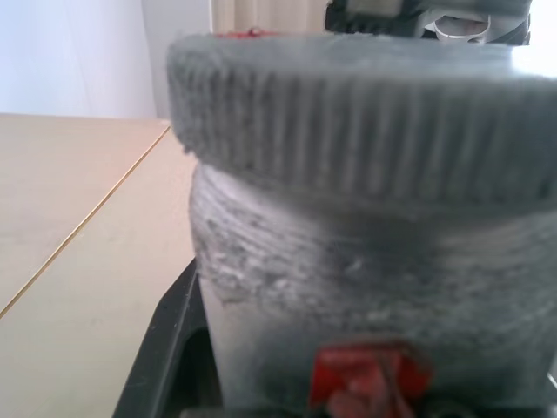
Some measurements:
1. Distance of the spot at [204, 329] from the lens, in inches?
2.6
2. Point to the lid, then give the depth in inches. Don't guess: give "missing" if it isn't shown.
[365, 113], 2.0 inches
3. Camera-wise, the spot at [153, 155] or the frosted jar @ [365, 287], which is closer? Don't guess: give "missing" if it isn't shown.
frosted jar @ [365, 287]
